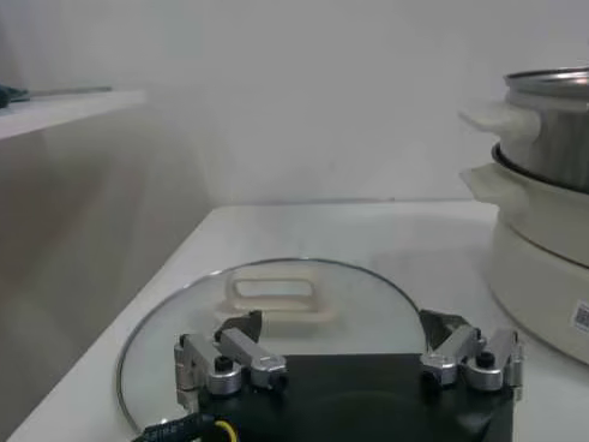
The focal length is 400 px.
pixel x=46, y=371 vs pixel x=214, y=201, which is further away

pixel x=46, y=371

Camera distance of pixel x=182, y=258? I need it in mm. Digits only.

546

Could you estimate how far pixel x=218, y=290 is from the camera? I need it in mm. Digits only.

462

Camera-to-pixel x=524, y=101 range? I need it in mm. Digits only.

303

Estimate depth: pixel x=79, y=132. I need it in mm. Digits only.

702

How far away from the viewer does pixel x=325, y=167 sit? I need it in mm. Digits only.

678

What is the true 3D distance from pixel x=524, y=101 to pixel x=46, y=371? I need it in mm. Digits only.

1065

